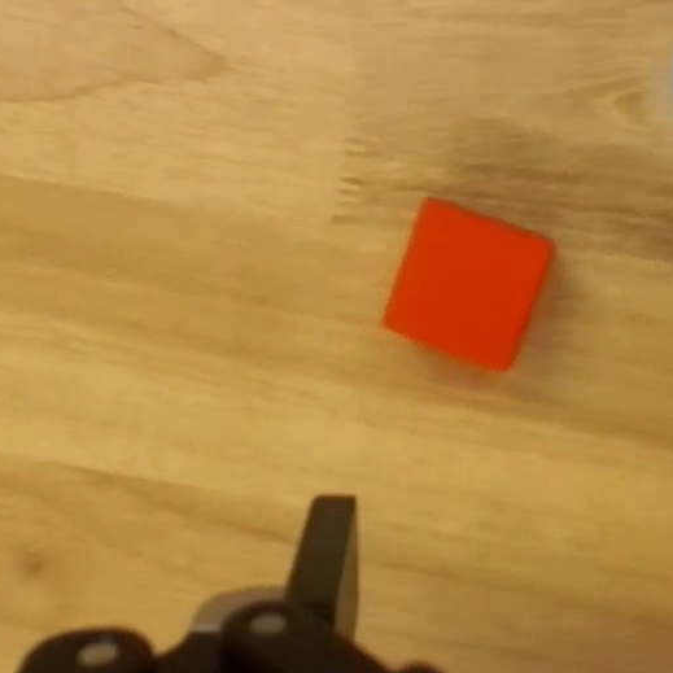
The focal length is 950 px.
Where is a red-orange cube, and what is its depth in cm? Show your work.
Location: (476, 261)
Edges: (443, 351), (490, 219)
Span in the image = √((490 − 443)² + (351 − 219)²) = 140 px
Physical span ≈ 3.2 cm
Depth = focal length × physical span / span in the image = 950 × 3.2 / 140 = 21.7 cm
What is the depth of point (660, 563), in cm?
26.0
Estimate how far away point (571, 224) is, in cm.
24.4
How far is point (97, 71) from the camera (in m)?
0.246
